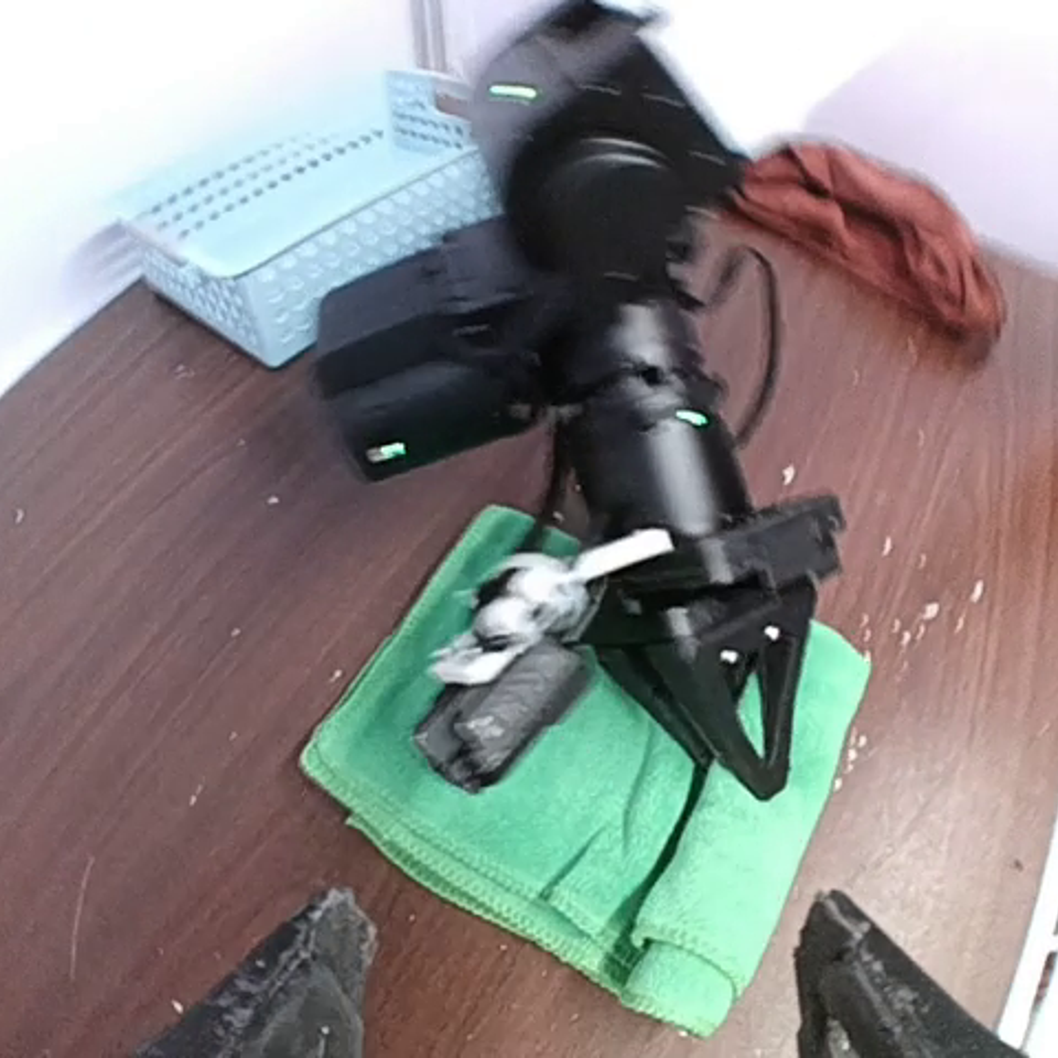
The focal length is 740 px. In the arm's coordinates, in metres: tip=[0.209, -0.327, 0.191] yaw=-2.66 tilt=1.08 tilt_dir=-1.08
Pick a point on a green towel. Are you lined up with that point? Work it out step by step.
Green towel: at (547, 854)
Spot straight below the gripper: (580, 998)
Gap right in the image ~ -0.013 m
Gap up in the image ~ 0.053 m
Image right, in the arm's axes = (cos(yaw), sin(yaw)) = (cos(-2.66), sin(-2.66)) = (-0.886, -0.463)
Image up, in the arm's axes = (-sin(yaw), cos(yaw)) = (0.463, -0.886)
Move = gap right * image right + gap up * image up = -0.013 * (-0.886, -0.463) + 0.053 * (0.463, -0.886) = (0.036, -0.041) m
Goal = tip + move = (0.209, -0.327) + (0.036, -0.041) = (0.245, -0.368) m
Length of the move = sqrt(0.036**2 + (-0.041)**2) = 0.055 m
Lined up (within 0.02 m)? 0.055 >= 0.02, so no
